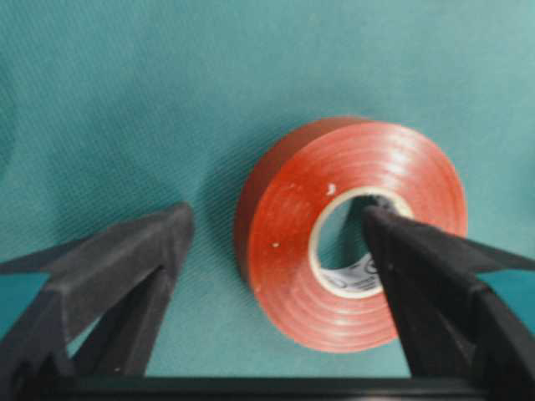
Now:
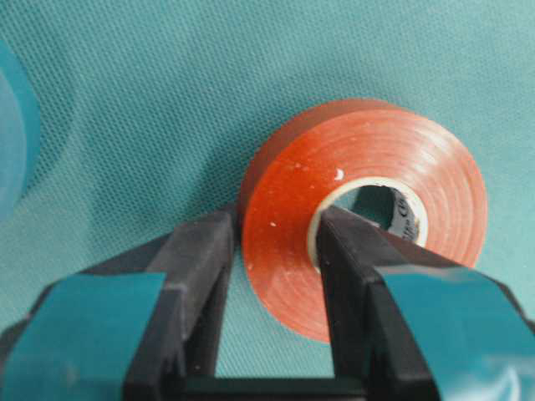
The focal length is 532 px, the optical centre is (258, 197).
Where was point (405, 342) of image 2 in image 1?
on the gripper
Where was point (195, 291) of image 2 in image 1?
on the gripper
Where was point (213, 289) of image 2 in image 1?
on the gripper
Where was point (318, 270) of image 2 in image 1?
moved
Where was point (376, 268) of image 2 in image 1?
on the gripper
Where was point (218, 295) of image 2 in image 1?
on the gripper
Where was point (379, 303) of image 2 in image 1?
on the gripper
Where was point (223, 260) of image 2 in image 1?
on the gripper
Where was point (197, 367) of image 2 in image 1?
on the gripper
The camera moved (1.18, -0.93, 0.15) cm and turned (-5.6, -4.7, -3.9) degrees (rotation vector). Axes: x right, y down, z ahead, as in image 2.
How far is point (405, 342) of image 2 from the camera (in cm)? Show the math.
Same point in image 1: it moves with the camera, so can't triangulate
Depth by eye: about 7.8 cm
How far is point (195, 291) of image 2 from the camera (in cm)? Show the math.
Same point in image 1: it moves with the camera, so can't triangulate
Depth by eye: about 10.3 cm
